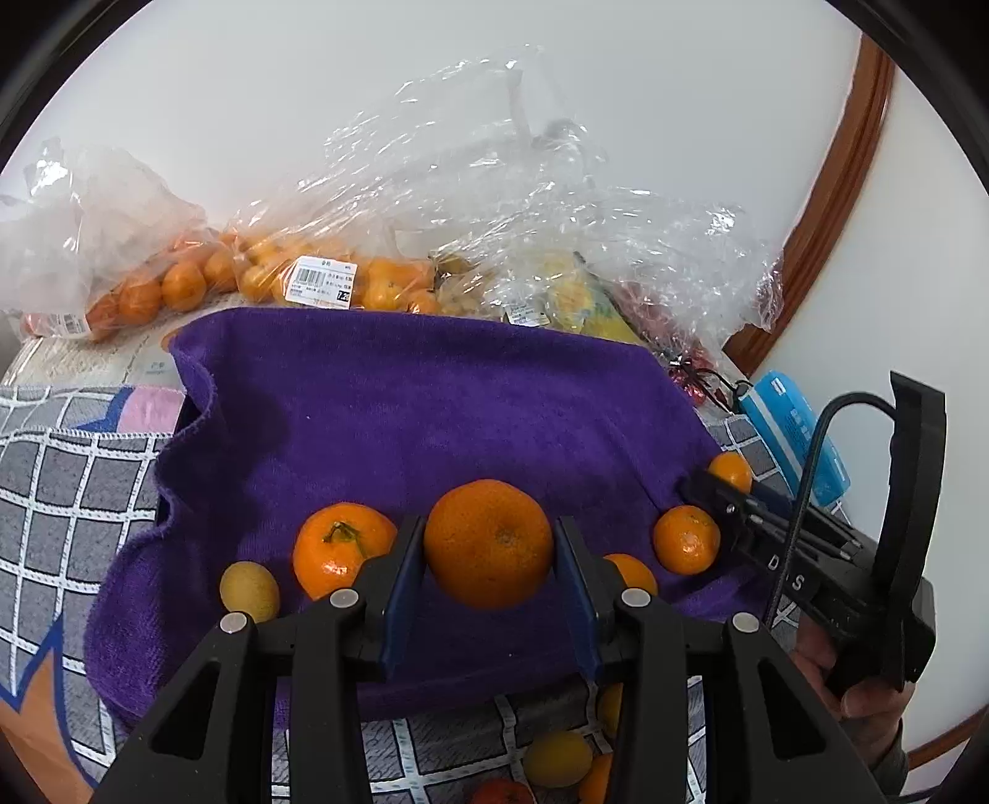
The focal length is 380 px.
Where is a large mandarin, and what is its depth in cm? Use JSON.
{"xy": [489, 542], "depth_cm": 9.9}
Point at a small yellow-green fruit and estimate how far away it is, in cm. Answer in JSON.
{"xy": [249, 591], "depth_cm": 10.9}
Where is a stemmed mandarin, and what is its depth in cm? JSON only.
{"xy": [340, 548], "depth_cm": 11.8}
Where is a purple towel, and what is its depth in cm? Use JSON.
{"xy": [402, 421], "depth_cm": 21.3}
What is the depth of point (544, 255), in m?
0.29
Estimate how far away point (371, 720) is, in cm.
9.0
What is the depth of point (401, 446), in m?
0.20
